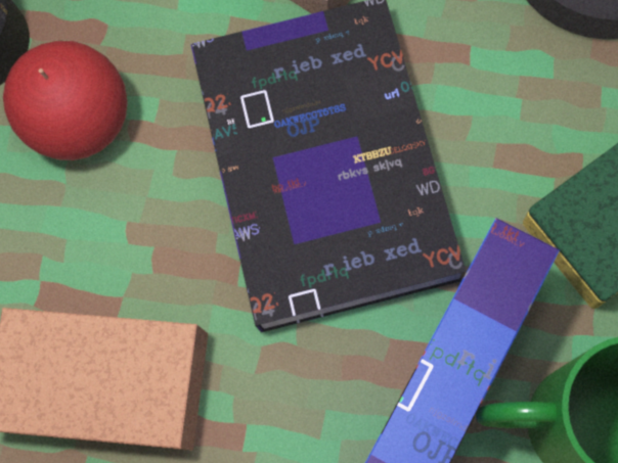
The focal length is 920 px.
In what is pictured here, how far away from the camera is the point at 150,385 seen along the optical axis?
538mm

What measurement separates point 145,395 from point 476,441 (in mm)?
199

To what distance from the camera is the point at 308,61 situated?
0.59 metres

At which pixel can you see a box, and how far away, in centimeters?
(96,378), 54.2 centimeters

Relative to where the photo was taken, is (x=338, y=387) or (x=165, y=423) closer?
(x=165, y=423)

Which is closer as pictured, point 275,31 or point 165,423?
point 165,423

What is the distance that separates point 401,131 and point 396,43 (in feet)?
0.20

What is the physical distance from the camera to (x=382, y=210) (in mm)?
564

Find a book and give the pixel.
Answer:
(325, 165)

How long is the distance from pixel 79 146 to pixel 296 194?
0.14 m

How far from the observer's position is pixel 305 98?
0.59m

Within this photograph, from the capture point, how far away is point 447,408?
0.47 metres

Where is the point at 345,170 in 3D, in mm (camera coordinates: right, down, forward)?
(23, -38, 572)

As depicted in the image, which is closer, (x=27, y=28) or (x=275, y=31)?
(x=275, y=31)

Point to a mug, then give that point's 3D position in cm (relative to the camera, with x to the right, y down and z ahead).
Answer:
[617, 415], at (18.6, 11.1, 54.4)

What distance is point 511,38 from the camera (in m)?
0.62

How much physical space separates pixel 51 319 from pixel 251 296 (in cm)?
11.9

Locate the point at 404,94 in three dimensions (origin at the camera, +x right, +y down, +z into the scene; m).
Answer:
(0.061, -0.087, 0.582)

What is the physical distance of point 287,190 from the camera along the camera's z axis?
57.2 cm

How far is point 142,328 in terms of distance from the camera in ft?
1.79
